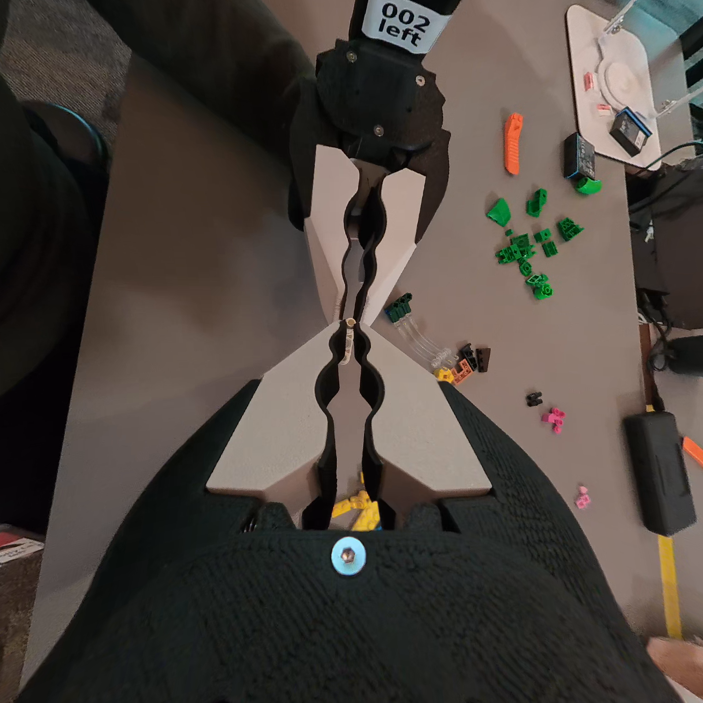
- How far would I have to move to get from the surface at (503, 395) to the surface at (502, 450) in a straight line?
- Approx. 0.258 m
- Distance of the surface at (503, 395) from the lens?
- Approx. 0.302 m
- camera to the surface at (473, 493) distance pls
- Approx. 0.064 m
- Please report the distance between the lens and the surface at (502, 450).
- Approx. 0.073 m
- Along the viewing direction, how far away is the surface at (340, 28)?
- Approx. 0.294 m
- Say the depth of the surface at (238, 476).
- Approx. 0.067 m
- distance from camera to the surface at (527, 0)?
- Approx. 0.389 m
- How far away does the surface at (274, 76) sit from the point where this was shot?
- Approx. 0.205 m
